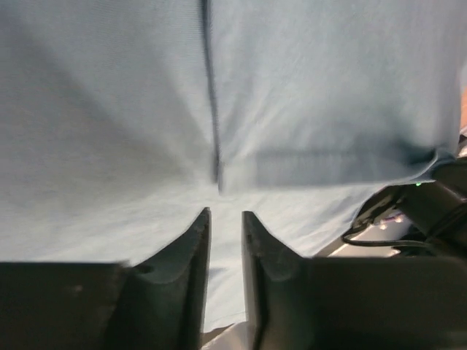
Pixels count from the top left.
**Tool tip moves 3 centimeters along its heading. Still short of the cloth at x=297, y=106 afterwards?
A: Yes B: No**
A

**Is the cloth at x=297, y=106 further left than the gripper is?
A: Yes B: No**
B

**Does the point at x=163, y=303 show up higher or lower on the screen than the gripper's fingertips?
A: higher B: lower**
B

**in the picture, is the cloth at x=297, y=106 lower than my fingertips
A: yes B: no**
B

